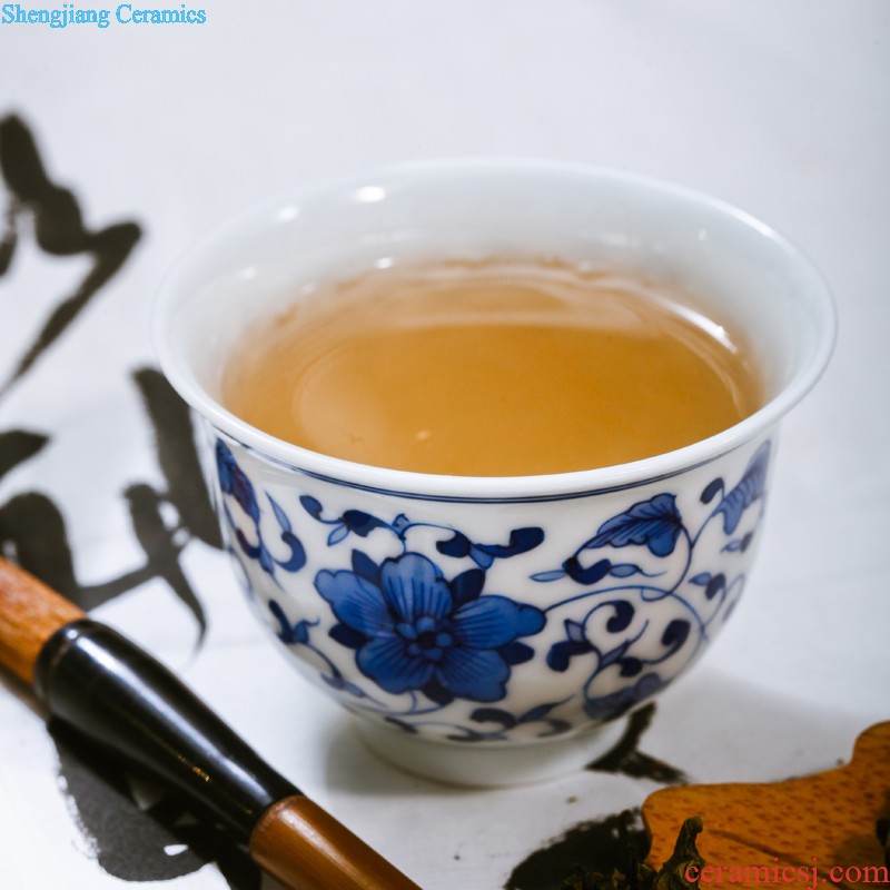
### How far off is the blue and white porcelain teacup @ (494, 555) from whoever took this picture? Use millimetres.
201

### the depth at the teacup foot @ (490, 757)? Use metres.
0.231

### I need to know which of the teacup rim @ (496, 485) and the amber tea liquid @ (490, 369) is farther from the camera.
amber tea liquid

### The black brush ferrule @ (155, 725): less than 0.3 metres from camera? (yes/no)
Yes.

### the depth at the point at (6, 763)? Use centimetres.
23.7

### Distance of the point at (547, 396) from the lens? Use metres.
0.226

